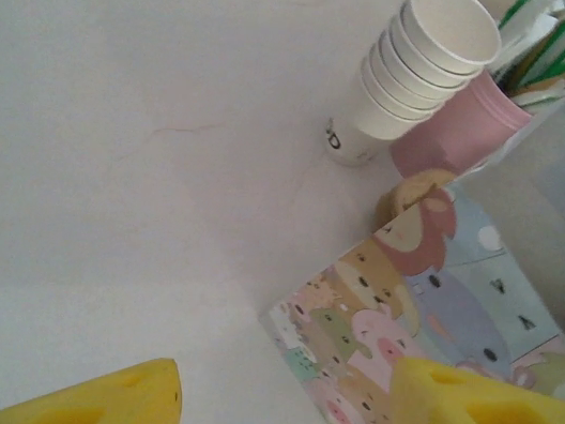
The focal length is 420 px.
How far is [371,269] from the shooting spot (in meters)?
0.216

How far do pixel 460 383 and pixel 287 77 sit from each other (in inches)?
18.88

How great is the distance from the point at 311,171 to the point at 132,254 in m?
0.210

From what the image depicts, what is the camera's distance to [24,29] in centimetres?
41.6

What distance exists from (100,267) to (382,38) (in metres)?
0.310

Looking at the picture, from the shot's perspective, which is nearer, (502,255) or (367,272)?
(502,255)

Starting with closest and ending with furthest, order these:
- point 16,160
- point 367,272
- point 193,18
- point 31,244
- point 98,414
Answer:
point 98,414 < point 367,272 < point 31,244 < point 16,160 < point 193,18

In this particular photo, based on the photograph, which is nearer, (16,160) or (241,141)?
(16,160)

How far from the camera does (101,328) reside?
0.331 metres

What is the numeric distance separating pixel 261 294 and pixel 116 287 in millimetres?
128

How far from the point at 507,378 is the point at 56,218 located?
1.128 ft

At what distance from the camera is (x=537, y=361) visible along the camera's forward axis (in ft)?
0.525

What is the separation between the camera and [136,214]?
0.379 m

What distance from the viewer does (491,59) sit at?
0.334m

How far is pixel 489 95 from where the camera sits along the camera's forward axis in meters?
0.394

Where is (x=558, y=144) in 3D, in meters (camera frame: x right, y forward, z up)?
(0.145, 0.221, 0.036)

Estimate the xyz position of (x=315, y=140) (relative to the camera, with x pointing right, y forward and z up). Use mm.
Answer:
(38, 489, 82)

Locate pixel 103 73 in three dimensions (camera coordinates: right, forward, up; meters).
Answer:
(-0.183, 0.428, 0.141)

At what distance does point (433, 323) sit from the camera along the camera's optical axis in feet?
0.651

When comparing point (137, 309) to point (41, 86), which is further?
point (41, 86)

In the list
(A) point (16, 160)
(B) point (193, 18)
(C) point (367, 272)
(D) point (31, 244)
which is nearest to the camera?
(C) point (367, 272)

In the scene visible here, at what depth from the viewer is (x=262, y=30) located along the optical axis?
532 mm

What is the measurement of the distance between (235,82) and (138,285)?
0.836ft
